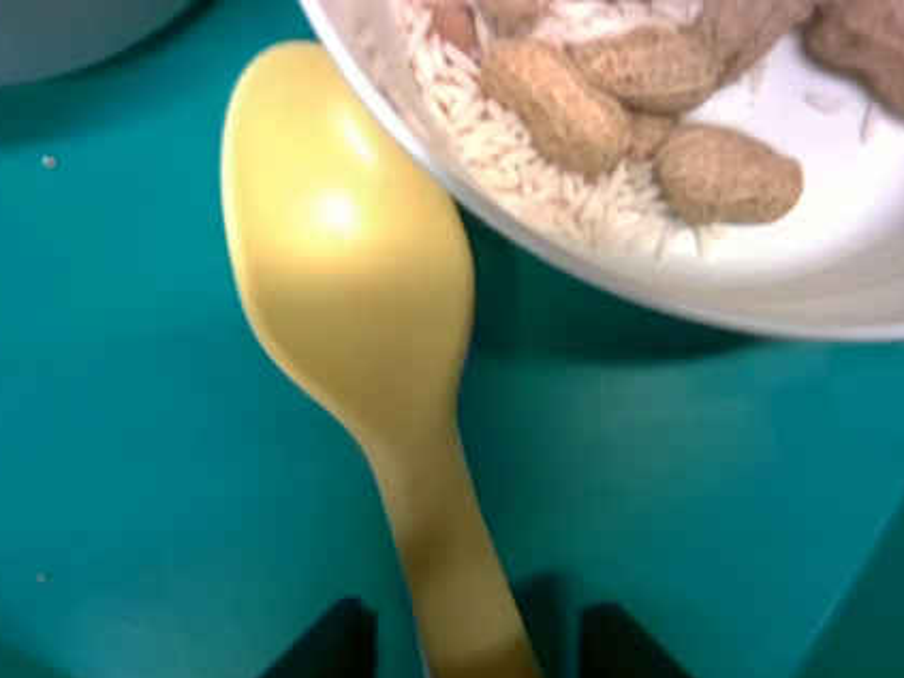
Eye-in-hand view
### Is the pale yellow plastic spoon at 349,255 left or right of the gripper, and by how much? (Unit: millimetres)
18 millimetres to the left or so.

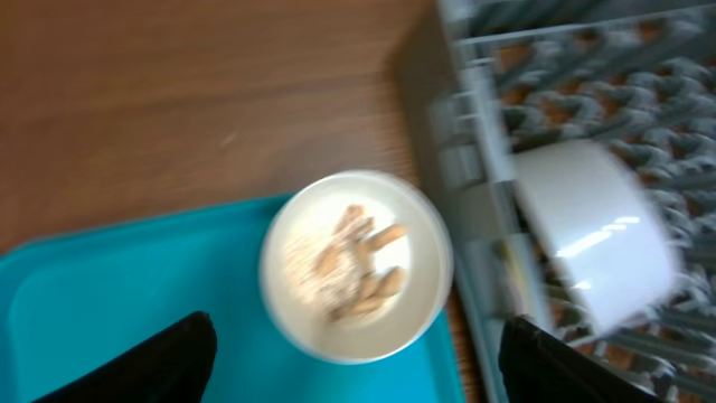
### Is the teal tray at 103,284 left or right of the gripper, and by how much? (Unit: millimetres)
176 millimetres to the left or so.

